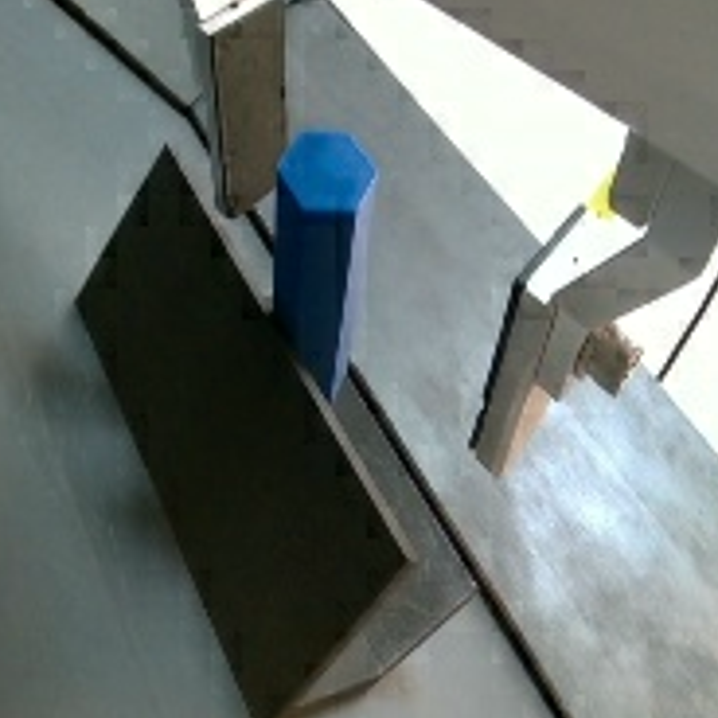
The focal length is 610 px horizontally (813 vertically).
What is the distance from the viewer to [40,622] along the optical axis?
10.8 cm

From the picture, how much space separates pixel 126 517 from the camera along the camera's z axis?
0.481 ft

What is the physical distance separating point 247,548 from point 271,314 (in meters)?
0.045

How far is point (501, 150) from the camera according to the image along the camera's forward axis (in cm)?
67.2

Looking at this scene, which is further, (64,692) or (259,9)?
(259,9)

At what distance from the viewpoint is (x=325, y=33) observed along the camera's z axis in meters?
0.607

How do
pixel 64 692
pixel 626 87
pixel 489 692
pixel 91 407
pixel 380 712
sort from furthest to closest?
pixel 489 692 → pixel 380 712 → pixel 91 407 → pixel 64 692 → pixel 626 87

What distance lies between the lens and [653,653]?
344 mm

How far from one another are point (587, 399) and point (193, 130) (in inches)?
13.53

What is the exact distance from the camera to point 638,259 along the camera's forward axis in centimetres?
9.5

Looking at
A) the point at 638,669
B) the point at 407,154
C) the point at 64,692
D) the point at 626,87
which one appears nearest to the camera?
the point at 626,87

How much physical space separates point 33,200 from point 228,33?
0.112 metres

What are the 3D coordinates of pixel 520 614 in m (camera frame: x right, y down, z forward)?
(0.091, 0.108, 0.342)

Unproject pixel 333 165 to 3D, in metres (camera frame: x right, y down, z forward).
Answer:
(-0.006, -0.032, 0.138)

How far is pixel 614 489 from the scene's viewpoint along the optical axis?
396 millimetres

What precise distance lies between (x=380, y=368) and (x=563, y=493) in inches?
5.17

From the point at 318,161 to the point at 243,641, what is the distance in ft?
0.283

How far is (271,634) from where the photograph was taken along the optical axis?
140 millimetres

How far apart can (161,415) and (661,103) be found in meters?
0.135

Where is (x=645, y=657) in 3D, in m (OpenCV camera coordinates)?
(0.161, 0.126, 0.342)

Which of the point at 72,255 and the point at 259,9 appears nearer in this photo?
the point at 259,9

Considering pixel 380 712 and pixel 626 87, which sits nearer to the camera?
pixel 626 87

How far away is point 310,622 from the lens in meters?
0.136
